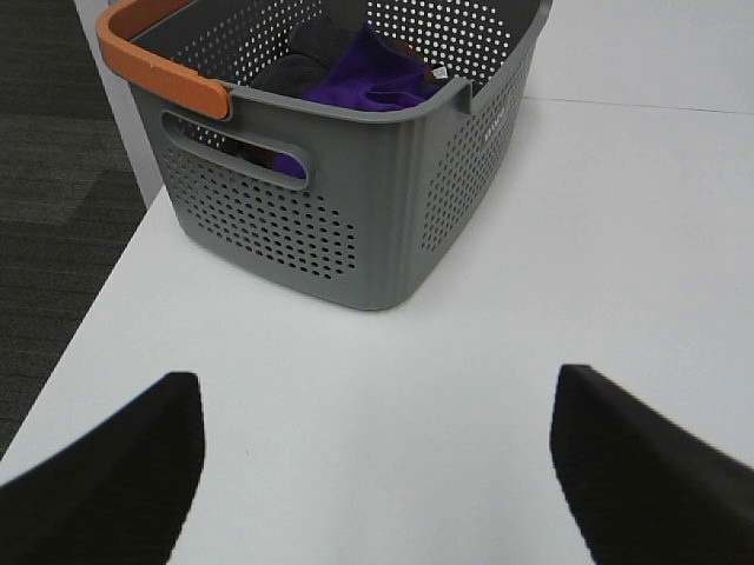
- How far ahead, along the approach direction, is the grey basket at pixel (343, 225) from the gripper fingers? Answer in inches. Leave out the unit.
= 10.8
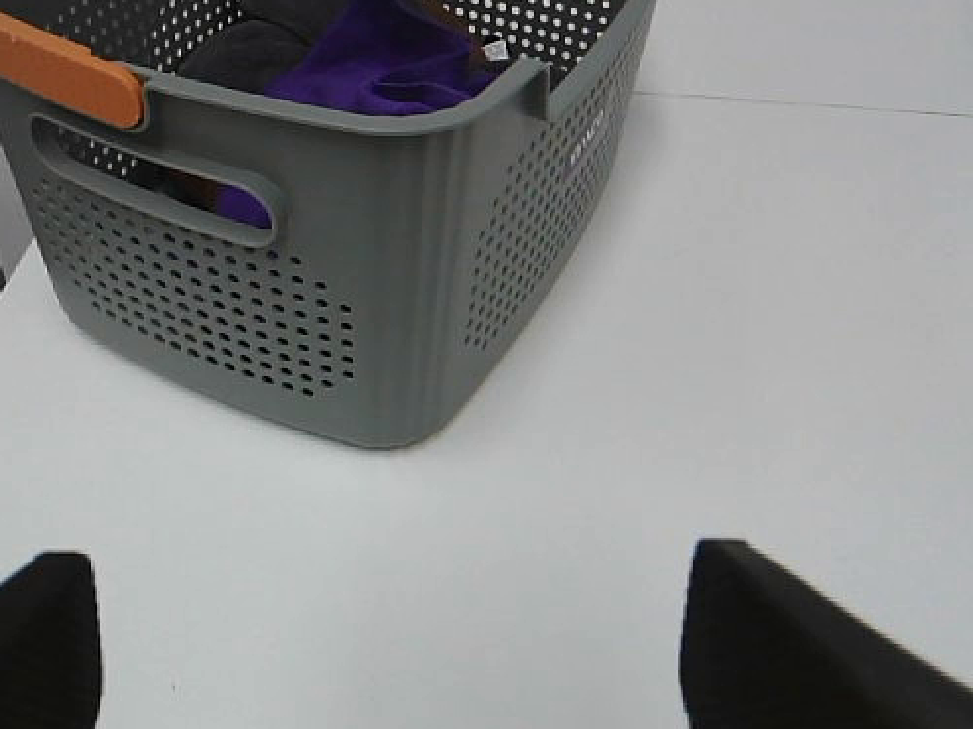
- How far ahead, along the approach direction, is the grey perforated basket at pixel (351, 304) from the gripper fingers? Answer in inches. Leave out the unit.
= 10.7
